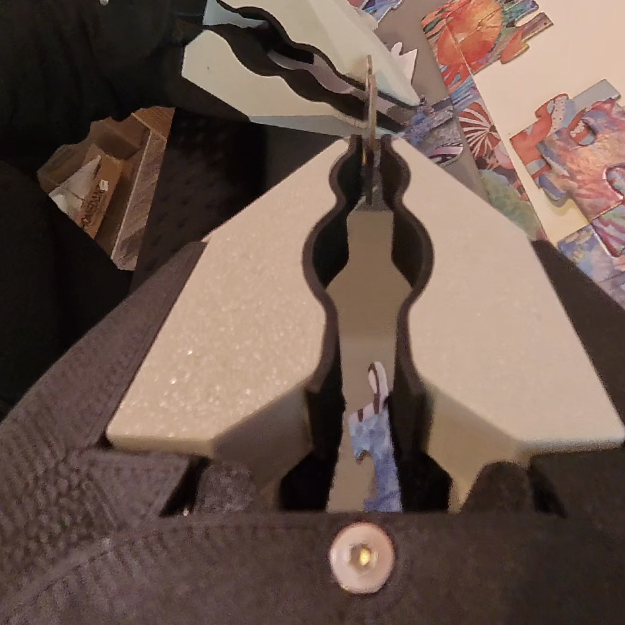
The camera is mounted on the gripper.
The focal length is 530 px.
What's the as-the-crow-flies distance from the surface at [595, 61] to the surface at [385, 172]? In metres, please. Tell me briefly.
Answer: About 0.159 m.
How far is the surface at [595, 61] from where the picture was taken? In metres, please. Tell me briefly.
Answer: I'd estimate 0.205 m.
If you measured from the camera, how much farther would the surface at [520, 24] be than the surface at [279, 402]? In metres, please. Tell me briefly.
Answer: Close to 0.174 m.
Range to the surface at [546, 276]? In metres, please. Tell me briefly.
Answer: The camera is 0.085 m from the surface at [546, 276].
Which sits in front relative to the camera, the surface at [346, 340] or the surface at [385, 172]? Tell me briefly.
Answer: The surface at [385, 172] is nearer the lens.
